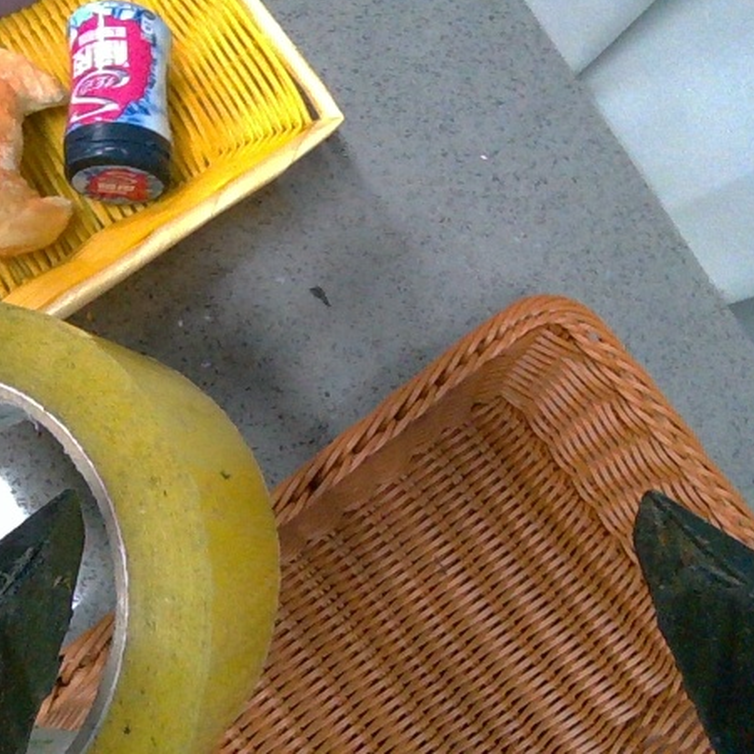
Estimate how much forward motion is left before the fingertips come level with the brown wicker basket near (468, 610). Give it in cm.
14
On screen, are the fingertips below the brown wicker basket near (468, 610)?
no
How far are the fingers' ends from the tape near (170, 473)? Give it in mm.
30
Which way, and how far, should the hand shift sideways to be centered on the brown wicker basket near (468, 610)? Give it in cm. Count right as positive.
+8
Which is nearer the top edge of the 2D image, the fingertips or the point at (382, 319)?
the point at (382, 319)
